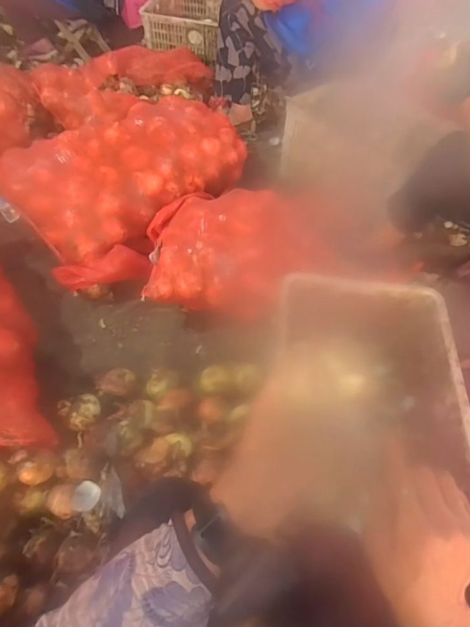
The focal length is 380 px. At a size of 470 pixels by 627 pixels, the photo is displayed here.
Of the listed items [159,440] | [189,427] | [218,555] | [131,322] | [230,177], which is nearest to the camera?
[218,555]

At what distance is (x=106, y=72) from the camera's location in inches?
58.58

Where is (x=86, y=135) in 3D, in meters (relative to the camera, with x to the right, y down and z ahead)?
(-0.449, -0.538, 1.148)

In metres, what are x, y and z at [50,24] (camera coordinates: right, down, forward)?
(-0.996, -1.556, 2.054)

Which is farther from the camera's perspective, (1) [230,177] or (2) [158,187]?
(1) [230,177]

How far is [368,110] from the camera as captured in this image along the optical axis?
1337mm

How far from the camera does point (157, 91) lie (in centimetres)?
160.8

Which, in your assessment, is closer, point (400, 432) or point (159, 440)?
point (159, 440)

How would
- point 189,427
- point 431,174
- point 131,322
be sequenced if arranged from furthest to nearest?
1. point 131,322
2. point 431,174
3. point 189,427

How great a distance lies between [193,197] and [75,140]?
0.38 m

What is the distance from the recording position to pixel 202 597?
32.2cm

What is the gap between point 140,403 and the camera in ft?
2.92

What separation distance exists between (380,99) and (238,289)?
966 millimetres

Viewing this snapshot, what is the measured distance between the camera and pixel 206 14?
1949mm

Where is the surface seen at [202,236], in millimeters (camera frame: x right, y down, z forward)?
(-84, -198, 975)

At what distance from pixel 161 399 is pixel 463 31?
2.64 metres

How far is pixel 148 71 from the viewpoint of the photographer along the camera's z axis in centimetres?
164.1

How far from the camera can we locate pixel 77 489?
2.524 feet

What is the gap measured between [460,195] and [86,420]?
1032 millimetres

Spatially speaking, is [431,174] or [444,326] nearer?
[444,326]

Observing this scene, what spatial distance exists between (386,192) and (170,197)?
68.2 centimetres

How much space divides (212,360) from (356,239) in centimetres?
55.0

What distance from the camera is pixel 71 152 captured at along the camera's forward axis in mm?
1128
